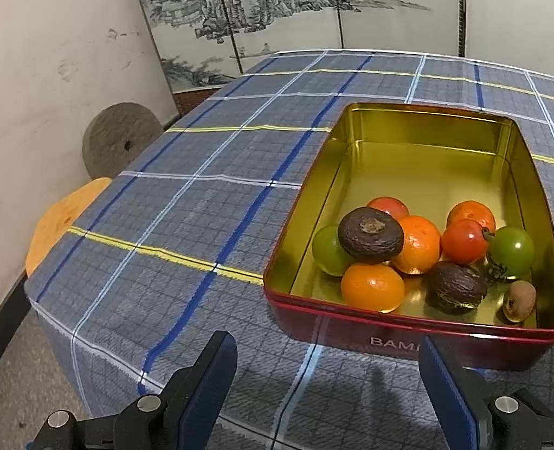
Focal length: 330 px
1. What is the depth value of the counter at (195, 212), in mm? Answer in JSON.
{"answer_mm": 330}
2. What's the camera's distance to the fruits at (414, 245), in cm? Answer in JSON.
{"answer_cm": 20.1}
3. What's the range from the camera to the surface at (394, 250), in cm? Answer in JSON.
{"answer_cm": 18.3}
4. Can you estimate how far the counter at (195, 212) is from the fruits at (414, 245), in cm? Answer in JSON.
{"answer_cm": 21.5}
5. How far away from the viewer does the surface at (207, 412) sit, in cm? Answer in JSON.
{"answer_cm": 8.1}
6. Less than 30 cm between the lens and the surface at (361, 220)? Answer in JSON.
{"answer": true}
